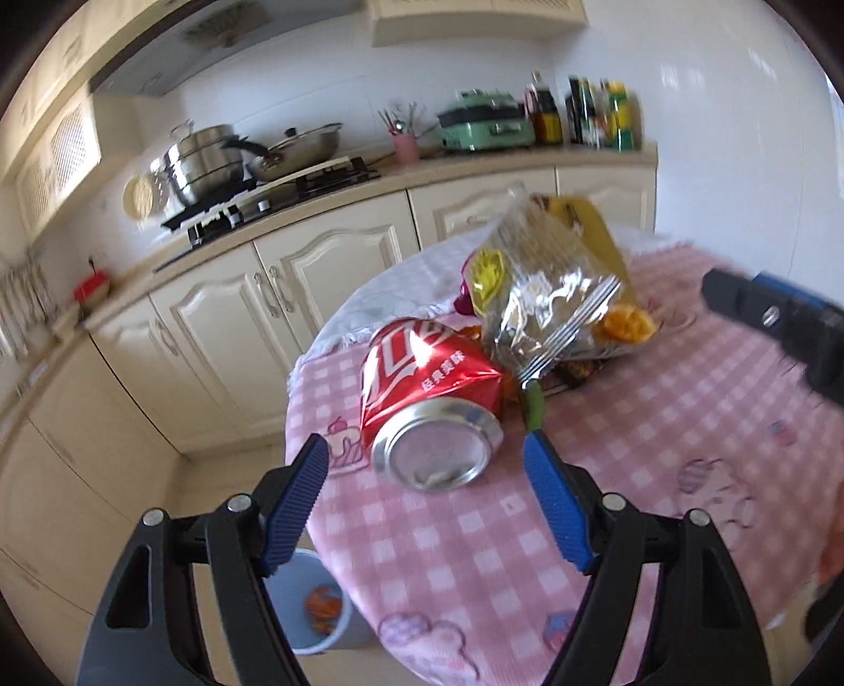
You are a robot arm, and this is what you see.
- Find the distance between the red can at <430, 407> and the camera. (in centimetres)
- approx. 14.4 cm
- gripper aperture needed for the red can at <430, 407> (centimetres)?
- approx. 8.1 cm
